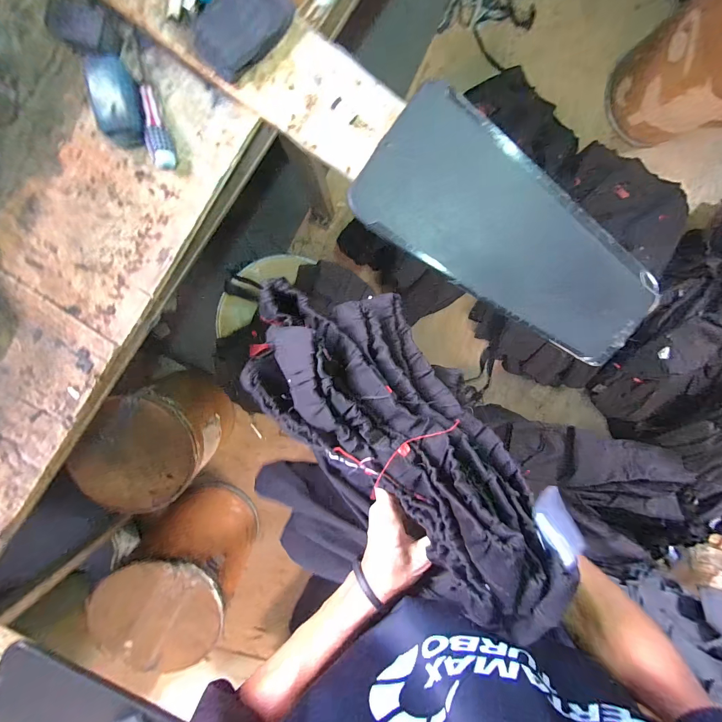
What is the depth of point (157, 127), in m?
0.432
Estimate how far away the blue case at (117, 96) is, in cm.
43.8
